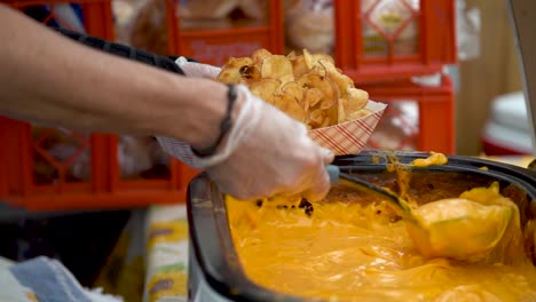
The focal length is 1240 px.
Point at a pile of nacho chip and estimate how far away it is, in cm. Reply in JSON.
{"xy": [299, 86], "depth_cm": 134.4}
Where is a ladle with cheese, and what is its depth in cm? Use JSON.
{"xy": [444, 220], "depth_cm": 124.4}
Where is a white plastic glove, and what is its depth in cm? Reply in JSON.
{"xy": [261, 156], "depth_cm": 112.8}
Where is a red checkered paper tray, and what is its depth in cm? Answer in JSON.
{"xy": [349, 132], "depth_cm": 135.4}
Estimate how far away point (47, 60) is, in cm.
107.6
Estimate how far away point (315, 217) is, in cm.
142.5
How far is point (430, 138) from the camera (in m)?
1.86
